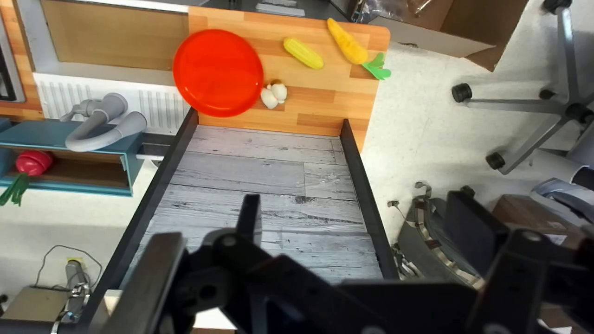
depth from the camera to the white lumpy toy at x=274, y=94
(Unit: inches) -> 27.9 in or so.
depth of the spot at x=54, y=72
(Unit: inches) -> 28.2 in or so.
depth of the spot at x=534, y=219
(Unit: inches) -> 56.7 in or so.
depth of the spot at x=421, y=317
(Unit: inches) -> 3.1 in or so.
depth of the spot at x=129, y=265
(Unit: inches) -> 16.9 in or so.
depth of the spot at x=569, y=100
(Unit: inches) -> 45.9 in or so.
